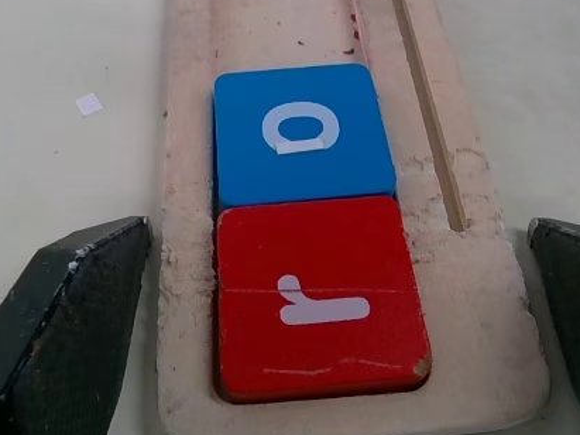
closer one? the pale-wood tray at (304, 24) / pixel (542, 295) pixel (542, 295)
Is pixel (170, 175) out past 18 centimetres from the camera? nope
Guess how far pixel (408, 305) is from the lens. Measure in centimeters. I'd say 8.6 centimetres.
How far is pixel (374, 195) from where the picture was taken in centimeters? Roughly 9.6 centimetres from the viewpoint.
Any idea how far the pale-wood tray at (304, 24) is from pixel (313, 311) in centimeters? My estimate is 7.2 centimetres.
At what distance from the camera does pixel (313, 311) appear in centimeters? Somewhere near 8.5 centimetres.
